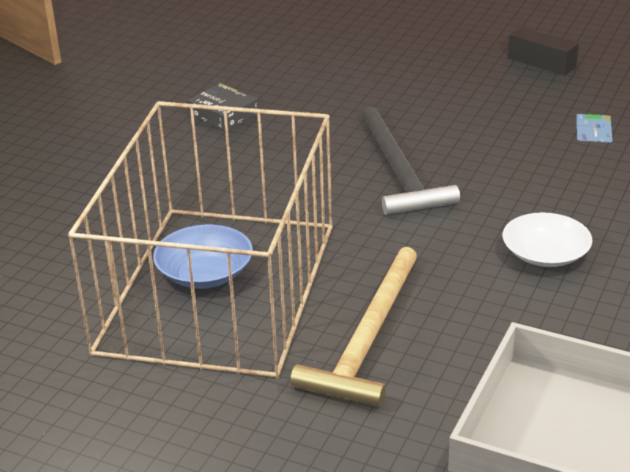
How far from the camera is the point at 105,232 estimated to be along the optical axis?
151.3cm

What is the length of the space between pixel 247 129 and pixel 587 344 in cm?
76.0

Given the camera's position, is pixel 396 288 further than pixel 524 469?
Yes

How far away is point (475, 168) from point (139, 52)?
2.354 feet

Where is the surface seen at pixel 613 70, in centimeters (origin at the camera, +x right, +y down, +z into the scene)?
(51.9, -28.8, 210.3)

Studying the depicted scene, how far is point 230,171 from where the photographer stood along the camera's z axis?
1705 millimetres

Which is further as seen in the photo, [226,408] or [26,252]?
[26,252]

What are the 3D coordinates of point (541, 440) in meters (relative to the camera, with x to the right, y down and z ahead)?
(0.254, 0.229, 1.358)

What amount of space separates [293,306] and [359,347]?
0.344ft

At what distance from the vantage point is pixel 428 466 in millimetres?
1334

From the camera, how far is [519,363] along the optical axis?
146.7cm

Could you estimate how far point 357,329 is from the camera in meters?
1.500

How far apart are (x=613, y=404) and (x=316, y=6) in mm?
1209

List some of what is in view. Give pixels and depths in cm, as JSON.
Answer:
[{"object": "card", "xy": [594, 127], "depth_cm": 193.9}, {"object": "bowl", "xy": [202, 262], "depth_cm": 166.0}]

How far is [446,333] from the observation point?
152.4 cm

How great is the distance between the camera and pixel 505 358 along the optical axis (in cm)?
144.2

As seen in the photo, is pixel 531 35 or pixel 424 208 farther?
pixel 531 35

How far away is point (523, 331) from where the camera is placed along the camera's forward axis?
1451 millimetres
